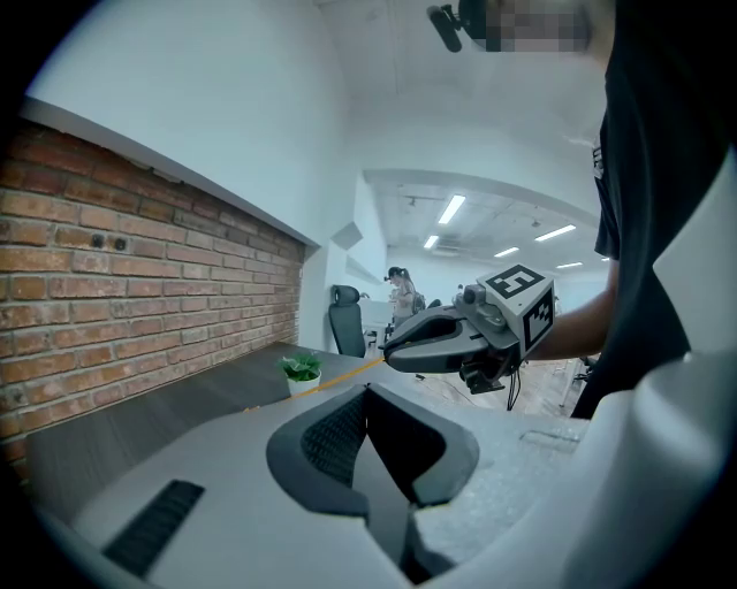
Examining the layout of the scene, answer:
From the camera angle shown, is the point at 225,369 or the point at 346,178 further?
the point at 346,178

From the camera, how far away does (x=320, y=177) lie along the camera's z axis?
1042 millimetres

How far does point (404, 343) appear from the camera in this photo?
19.1cm

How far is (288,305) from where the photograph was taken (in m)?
1.11

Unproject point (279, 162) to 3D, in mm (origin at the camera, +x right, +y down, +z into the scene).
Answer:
(-412, -614, 639)

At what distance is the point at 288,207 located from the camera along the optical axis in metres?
0.78

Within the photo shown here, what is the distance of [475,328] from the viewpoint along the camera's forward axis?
0.17m

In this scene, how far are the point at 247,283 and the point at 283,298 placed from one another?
1.052 feet

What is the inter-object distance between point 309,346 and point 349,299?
0.48m

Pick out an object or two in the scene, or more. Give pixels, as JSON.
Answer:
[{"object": "stick", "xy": [343, 376]}]

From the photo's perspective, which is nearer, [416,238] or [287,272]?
[287,272]

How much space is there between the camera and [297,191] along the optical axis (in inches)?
32.60

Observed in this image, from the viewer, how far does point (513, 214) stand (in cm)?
312.5

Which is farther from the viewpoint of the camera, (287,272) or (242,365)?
(287,272)

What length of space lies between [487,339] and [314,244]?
1.20m

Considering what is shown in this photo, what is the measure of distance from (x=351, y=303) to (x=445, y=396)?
1557 millimetres

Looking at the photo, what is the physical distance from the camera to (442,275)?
511.0cm

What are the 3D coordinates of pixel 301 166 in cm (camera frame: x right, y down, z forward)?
(-37.4, -71.9, 80.3)
